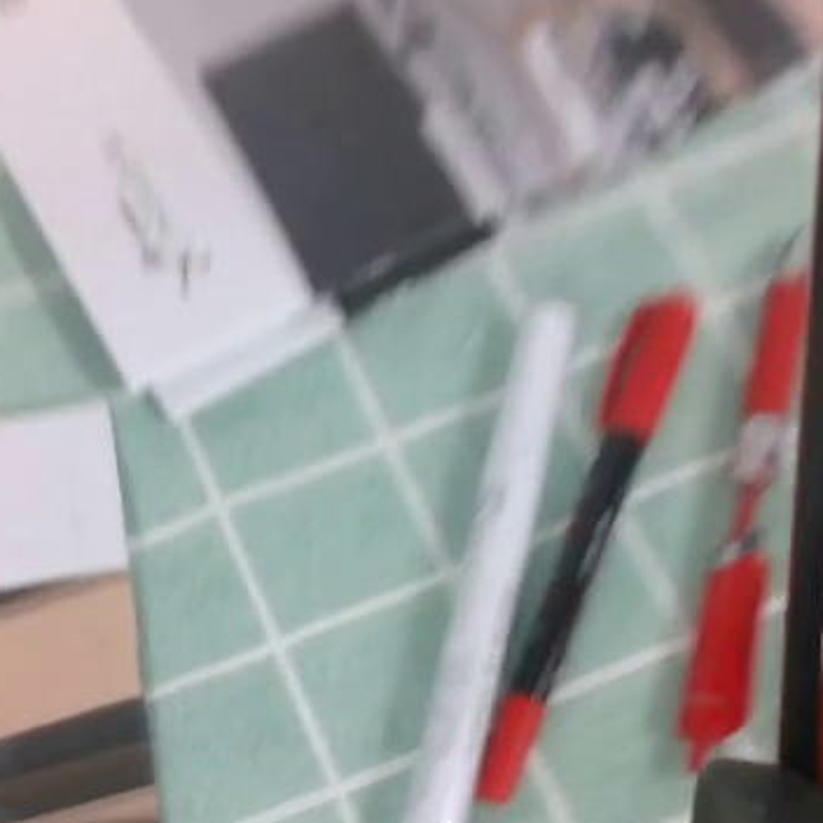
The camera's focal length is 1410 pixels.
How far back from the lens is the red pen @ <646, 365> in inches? 14.7
